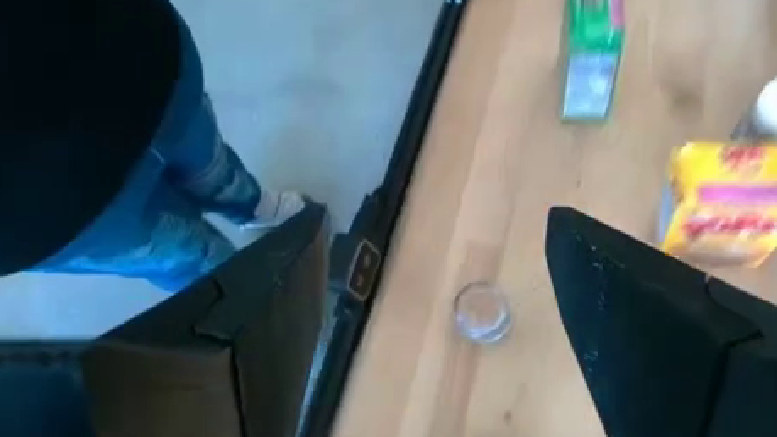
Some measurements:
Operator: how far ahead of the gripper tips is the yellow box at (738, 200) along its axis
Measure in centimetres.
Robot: 19.6 centimetres
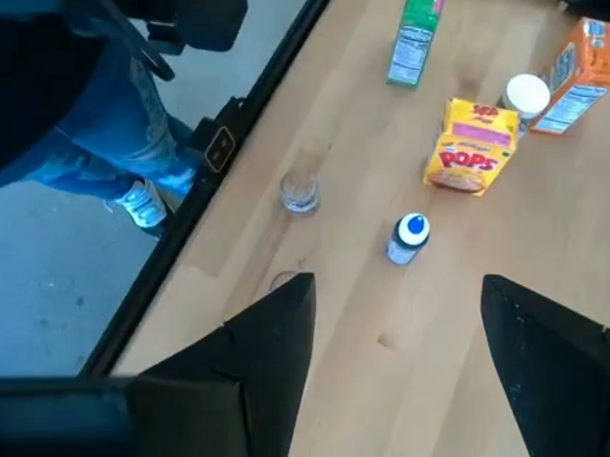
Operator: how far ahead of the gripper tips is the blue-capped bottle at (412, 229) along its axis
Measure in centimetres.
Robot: 26.2 centimetres
